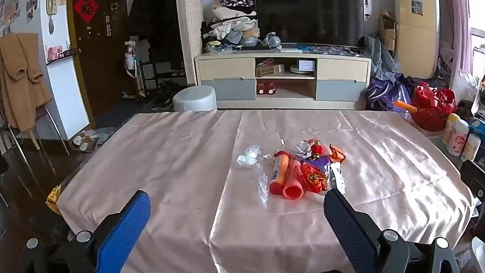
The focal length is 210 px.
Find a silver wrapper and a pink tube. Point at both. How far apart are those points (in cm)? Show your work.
Silver wrapper: at (337, 177), depth ≈ 35.7 cm
Pink tube: at (293, 184), depth ≈ 35.4 cm
Offset across the image ≈ 8.7 cm
Depth offset = 35.7 - 35.4 = 0.3 cm
Straight-line distance = √(offset across the image² + depth offset²) = √(8.7² + 0.3²) = 8.7 cm
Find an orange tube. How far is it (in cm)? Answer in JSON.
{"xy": [279, 173], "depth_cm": 39.0}
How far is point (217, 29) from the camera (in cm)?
174.5
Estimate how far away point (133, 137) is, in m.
0.610
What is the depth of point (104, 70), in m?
1.997
